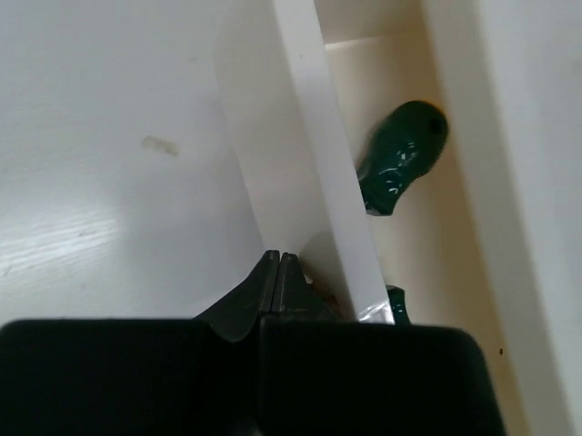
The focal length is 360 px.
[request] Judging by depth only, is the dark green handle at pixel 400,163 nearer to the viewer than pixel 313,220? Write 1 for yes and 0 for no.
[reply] 0
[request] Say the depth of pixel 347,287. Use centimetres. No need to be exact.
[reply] 11
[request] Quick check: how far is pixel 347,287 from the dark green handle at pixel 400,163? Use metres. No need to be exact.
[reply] 0.10
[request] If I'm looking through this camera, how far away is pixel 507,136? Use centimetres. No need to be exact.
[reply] 14
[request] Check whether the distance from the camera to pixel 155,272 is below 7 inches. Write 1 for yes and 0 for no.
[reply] 0
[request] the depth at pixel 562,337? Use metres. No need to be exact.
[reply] 0.14
